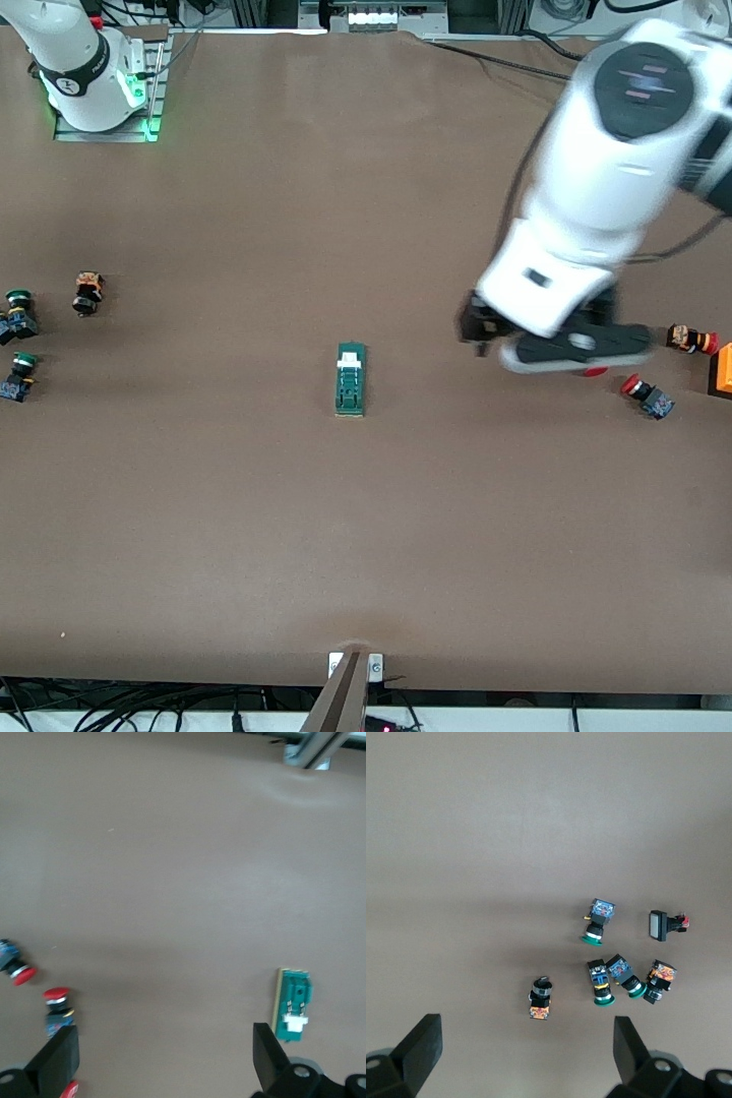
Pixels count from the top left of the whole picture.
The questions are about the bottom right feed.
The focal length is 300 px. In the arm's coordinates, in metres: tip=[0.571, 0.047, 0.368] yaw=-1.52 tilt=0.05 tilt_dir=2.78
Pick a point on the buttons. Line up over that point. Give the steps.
Buttons: pixel (599, 975)
Spot straight below the gripper: (546, 915)
Gap right in the picture ≈ 0.092 m
Gap up in the picture ≈ -0.106 m
Picture right, in the arm's axes = (cos(yaw), sin(yaw)) = (cos(-1.52), sin(-1.52)) = (0.051, -0.999)
Picture up, in the arm's axes = (-sin(yaw), cos(yaw)) = (0.999, 0.051)
Move = gap right × picture right + gap up × picture up = 0.092 × (0.051, -0.999) + (-0.106) × (0.999, 0.051) = (-0.101, -0.097) m
Target = tip + move = (0.571, 0.047) + (-0.101, -0.097) = (0.470, -0.050) m
Length of the move = √((-0.101)² + (-0.097)²) = 0.140 m
Lined up before the move (within 0.02 m)? 0.140 ≥ 0.02, so no
